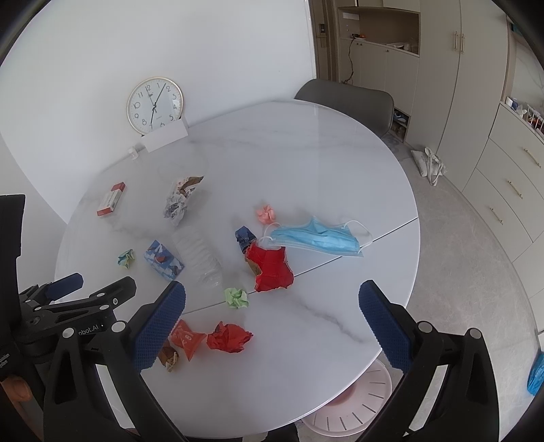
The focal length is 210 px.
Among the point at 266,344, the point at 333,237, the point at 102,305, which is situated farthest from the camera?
the point at 333,237

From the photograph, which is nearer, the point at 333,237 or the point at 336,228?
the point at 333,237

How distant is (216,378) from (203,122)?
2.937 ft

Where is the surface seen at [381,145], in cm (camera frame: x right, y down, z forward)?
(33.0, -23.0, 53.6)

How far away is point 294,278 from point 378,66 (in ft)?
7.321

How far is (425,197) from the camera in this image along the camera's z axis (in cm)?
129.3

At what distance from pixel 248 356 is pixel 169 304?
0.825ft

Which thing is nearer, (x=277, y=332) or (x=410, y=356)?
(x=410, y=356)

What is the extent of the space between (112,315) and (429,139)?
2113 mm

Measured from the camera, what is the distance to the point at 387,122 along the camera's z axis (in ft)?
2.063

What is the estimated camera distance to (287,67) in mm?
725

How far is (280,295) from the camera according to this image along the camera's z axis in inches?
13.12

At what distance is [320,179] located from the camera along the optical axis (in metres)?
0.480

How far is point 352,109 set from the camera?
0.706m

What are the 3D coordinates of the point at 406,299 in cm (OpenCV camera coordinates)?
(23.0, 13.0, 28.7)

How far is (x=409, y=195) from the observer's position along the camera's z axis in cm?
41.4

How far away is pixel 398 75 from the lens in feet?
4.275
